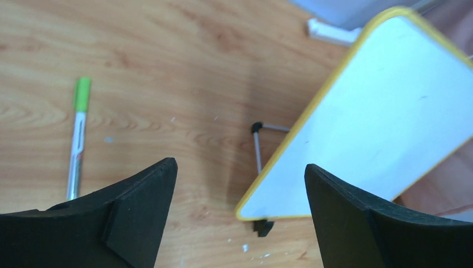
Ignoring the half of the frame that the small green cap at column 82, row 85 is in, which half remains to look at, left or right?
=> right
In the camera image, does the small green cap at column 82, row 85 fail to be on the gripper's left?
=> no
